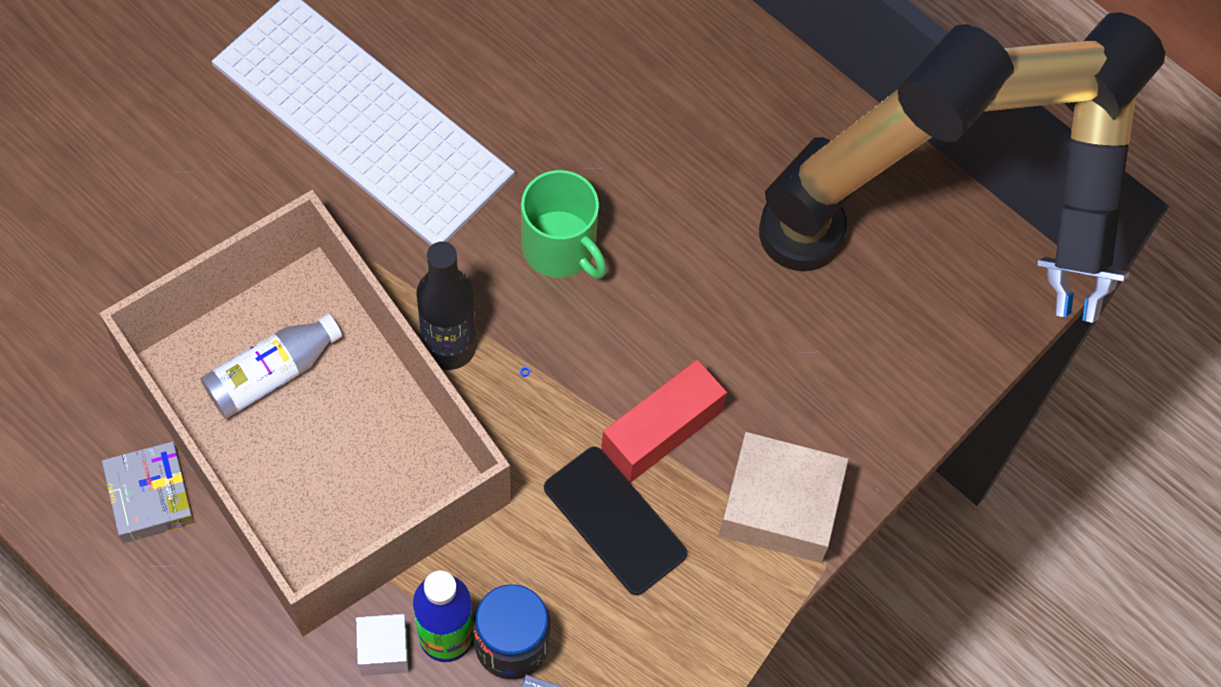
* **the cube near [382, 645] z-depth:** 6.9 feet.
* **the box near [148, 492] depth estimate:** 7.1 feet.
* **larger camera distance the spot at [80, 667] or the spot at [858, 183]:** The spot at [80, 667].
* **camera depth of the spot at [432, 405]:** 7.4 feet.
